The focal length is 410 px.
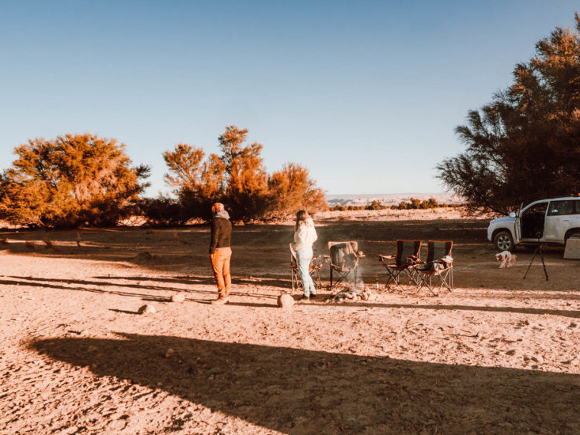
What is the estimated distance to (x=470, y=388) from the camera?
12.7 feet

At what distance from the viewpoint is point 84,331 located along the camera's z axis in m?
6.01

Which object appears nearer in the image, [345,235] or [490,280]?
[490,280]

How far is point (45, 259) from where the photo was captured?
14968 mm

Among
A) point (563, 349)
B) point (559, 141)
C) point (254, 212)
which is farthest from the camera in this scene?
point (254, 212)

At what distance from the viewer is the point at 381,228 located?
22483 mm

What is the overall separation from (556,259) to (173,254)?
12704mm

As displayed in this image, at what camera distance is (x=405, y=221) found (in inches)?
1054

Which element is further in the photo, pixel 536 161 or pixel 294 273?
pixel 536 161

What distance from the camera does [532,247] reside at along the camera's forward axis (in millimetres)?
13395

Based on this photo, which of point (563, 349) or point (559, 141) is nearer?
point (563, 349)

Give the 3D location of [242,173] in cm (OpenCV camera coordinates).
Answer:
(-331, -310, 2879)

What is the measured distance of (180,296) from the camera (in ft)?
25.9

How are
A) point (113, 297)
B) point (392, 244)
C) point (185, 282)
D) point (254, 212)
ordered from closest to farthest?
1. point (113, 297)
2. point (185, 282)
3. point (392, 244)
4. point (254, 212)

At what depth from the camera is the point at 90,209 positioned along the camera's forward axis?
94.0ft

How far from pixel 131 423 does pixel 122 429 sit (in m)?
0.09

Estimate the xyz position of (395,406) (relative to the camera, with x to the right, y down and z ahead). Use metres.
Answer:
(0.91, 1.63, 3.61)

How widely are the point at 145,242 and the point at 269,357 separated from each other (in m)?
16.8

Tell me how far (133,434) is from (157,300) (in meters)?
4.87

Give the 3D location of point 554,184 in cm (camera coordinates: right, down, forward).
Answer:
(910, -113, 1383)

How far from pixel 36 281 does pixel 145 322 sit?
5608mm

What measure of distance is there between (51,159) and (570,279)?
30.5 meters

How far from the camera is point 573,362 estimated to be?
4300 mm
